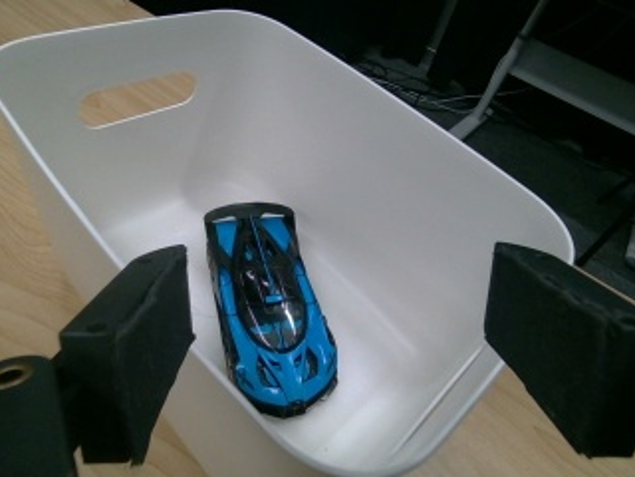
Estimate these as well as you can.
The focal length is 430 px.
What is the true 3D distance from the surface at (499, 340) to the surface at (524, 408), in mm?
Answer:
260 mm
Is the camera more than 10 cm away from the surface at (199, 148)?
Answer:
yes
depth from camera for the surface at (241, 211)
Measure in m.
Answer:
0.321 m
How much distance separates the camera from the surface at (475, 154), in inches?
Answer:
9.4 in
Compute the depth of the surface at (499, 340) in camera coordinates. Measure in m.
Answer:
0.095 m
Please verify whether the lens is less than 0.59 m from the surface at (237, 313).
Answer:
yes
